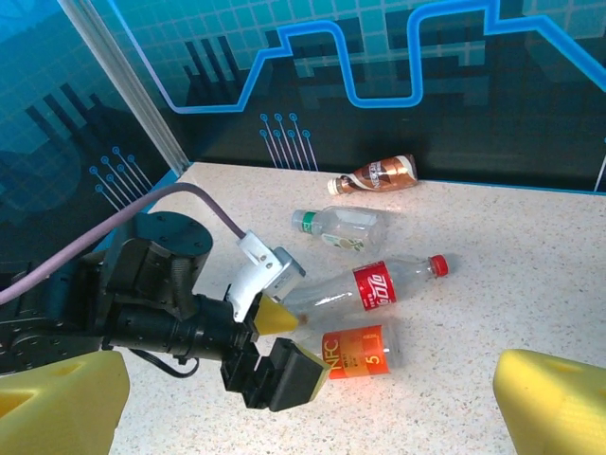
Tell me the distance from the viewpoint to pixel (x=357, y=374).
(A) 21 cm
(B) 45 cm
(B)
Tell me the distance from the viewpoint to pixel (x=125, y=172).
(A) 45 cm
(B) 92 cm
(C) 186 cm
(B)
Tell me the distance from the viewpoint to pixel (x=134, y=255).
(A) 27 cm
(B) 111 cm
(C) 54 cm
(A)
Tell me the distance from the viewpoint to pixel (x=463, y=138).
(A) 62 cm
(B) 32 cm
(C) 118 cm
(A)
